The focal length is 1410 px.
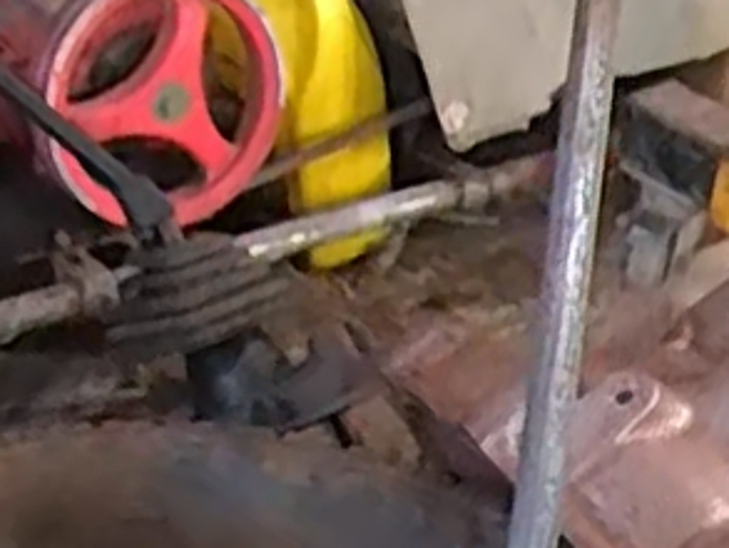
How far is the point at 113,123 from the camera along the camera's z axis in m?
1.036

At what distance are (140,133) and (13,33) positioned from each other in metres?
0.111

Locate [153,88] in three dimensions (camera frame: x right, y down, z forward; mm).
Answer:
(-151, -132, 1048)

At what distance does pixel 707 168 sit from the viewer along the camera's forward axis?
1.201m

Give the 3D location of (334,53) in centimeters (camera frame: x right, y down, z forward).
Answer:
(-2.4, -17.9, 118.7)

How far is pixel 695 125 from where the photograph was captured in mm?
1190

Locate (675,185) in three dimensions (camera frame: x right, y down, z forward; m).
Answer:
(0.268, -0.075, 1.216)

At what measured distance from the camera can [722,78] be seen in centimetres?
137.2

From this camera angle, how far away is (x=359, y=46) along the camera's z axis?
1203 mm

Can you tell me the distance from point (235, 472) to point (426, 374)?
180 mm

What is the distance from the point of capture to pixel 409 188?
120.0 cm

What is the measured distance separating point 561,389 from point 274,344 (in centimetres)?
46.9

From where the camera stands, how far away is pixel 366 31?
120.1 centimetres

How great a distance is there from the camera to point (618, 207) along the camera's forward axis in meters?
1.279

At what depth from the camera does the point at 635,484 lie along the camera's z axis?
54.3 centimetres

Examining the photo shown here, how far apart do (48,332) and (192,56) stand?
0.227 m
